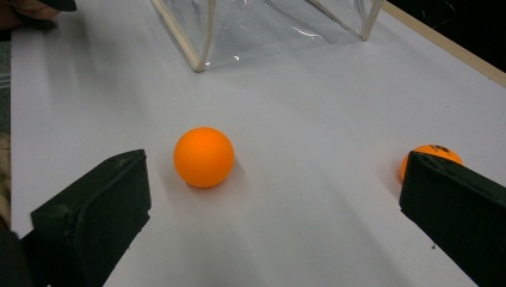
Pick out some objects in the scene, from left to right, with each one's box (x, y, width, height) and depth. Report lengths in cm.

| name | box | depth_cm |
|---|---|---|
| clear plastic box | [153, 0, 231, 72] | 22.8 |
| orange ball | [173, 127, 61, 61] | 15.8 |
| orange ball | [400, 145, 63, 36] | 18.3 |

